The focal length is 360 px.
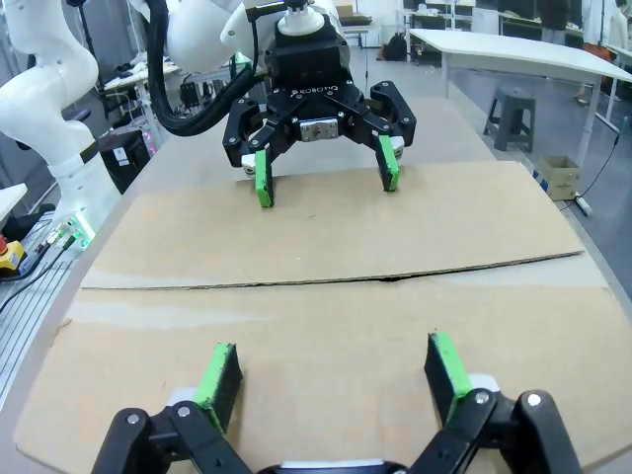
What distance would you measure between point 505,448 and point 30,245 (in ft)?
3.263

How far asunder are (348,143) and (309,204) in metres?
0.334

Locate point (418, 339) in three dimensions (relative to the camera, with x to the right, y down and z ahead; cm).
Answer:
(4.3, 4.0, 14.5)

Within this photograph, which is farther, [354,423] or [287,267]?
[287,267]

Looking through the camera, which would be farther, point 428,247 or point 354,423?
point 428,247

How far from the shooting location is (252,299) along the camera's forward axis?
0.173 m

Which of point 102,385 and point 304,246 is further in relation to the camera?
point 304,246

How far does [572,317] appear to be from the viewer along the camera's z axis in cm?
13.7

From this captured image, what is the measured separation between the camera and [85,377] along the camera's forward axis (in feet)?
0.466

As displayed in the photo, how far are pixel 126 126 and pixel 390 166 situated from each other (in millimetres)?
2337

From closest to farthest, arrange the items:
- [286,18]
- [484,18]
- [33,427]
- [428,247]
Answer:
[33,427]
[428,247]
[286,18]
[484,18]

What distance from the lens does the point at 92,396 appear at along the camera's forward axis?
5.28 inches

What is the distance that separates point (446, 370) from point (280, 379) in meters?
0.066

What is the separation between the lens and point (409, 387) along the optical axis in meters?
0.129

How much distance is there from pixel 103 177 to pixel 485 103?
10.024 ft

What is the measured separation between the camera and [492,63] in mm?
1079

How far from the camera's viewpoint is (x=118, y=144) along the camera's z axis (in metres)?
1.734

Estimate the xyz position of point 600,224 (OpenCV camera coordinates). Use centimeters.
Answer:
(156.7, -11.8, 152.0)

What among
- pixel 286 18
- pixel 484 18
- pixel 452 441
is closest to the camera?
pixel 452 441

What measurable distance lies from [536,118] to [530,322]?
313.8 cm

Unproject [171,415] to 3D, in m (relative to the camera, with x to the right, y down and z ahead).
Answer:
(-0.045, 0.052, 0.095)

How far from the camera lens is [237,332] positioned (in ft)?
0.520

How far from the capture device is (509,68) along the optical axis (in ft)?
3.532
